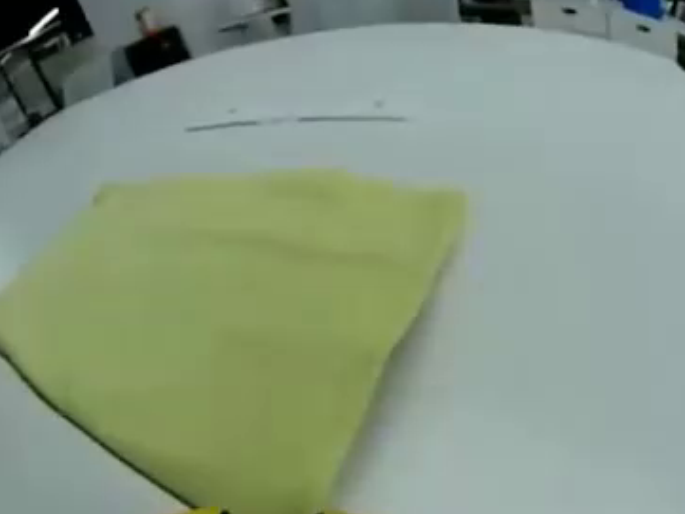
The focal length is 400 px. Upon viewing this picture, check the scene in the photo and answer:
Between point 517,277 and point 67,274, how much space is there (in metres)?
0.312

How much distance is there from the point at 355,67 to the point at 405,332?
0.486 m

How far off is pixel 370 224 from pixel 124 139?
0.499 metres

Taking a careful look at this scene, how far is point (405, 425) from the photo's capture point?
14.0 centimetres

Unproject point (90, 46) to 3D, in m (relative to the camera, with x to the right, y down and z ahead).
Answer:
(-1.984, -1.930, 2.614)

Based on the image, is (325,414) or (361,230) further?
(361,230)

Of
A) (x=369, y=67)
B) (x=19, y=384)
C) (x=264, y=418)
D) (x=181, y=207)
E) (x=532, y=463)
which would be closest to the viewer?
(x=532, y=463)

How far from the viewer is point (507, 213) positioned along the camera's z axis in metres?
0.228

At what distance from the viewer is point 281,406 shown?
14.4cm

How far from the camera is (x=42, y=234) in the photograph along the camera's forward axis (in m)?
0.356

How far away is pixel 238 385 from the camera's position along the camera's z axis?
0.515 ft

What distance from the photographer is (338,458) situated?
12.7 centimetres

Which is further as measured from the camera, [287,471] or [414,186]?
[414,186]

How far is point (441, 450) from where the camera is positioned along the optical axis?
0.130 meters

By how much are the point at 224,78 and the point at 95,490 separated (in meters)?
0.723

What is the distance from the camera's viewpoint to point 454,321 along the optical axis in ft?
0.572

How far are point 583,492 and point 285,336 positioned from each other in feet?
0.456

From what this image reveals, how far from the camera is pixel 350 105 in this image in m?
0.413

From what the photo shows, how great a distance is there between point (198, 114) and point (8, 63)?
17.013 feet

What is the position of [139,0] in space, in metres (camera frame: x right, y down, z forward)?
(-1.327, -1.979, 2.262)

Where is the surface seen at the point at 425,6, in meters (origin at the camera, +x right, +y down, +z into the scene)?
(0.233, -0.618, 0.842)

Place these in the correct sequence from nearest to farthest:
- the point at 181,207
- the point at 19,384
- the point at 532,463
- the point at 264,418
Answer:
the point at 532,463 → the point at 264,418 → the point at 19,384 → the point at 181,207

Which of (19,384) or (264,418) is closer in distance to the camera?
(264,418)
